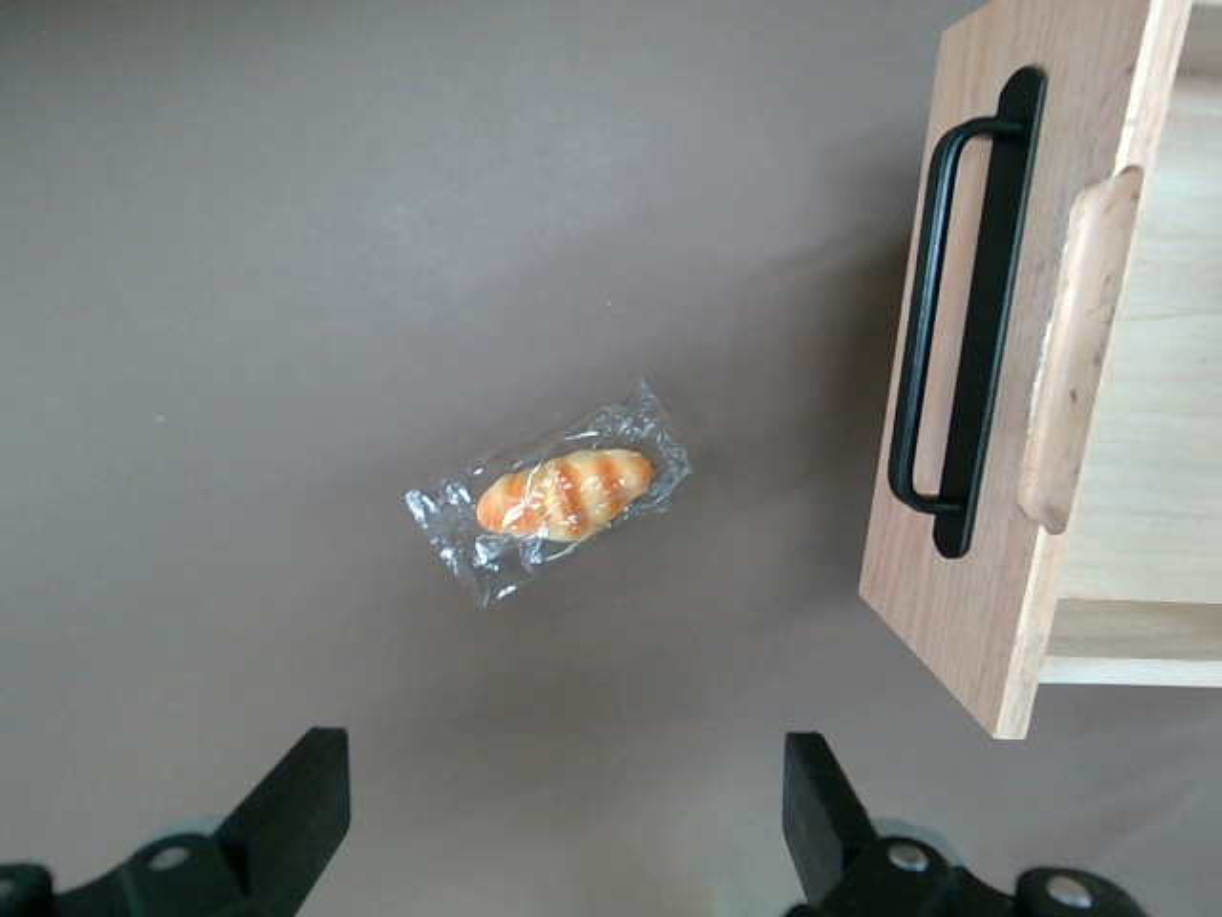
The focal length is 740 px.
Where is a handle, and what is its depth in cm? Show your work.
Pixel: (1012, 128)
Opposite edges: (925, 512), (989, 116)
Apparent span = sqrt((989 - 925)^2 + (512 - 116)^2) = 401 px
True span ≈ 16.4 cm
Distance = focal length * true span / apparent span = 740 * 16.4 / 401 = 30.3 cm
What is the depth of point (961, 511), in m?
0.32
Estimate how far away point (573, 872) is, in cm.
62.1
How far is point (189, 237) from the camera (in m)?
0.48
